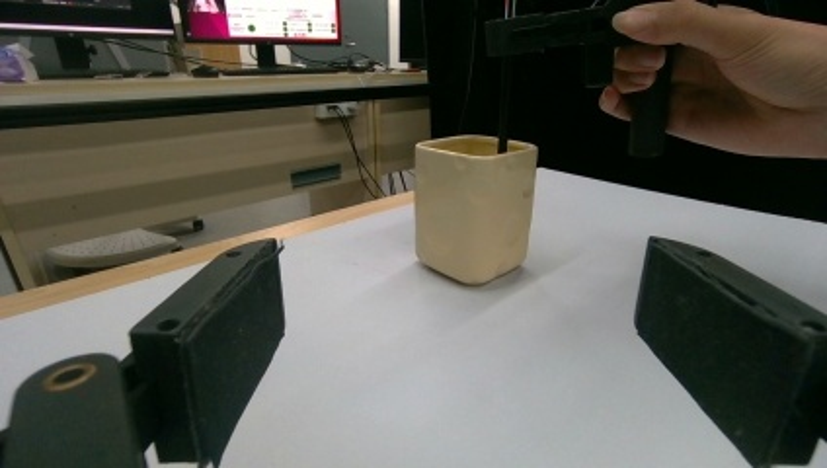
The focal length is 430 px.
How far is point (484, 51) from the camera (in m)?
1.39
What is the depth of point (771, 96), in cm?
24.6
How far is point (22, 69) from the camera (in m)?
1.03
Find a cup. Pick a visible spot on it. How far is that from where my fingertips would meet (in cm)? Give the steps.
Where the fingertips would meet: at (450, 262), depth ≈ 11.4 cm
Cup: at (474, 180), depth ≈ 31.1 cm
Forward = object depth − fingertip depth = 31.1 − 11.4 = 19.7 cm
Right of the fingertips ≈ 3.5 cm
Down from the fingertips ≈ -4.7 cm
Total distance = √(forward² + right² + down²) = √(19.7² + 3.5² + (-4.7)²) = 20.6 cm
